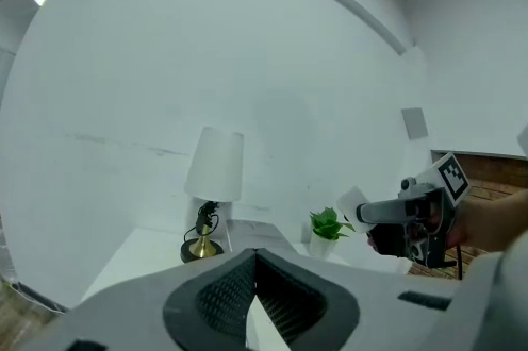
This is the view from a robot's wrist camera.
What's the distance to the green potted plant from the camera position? 0.552 meters
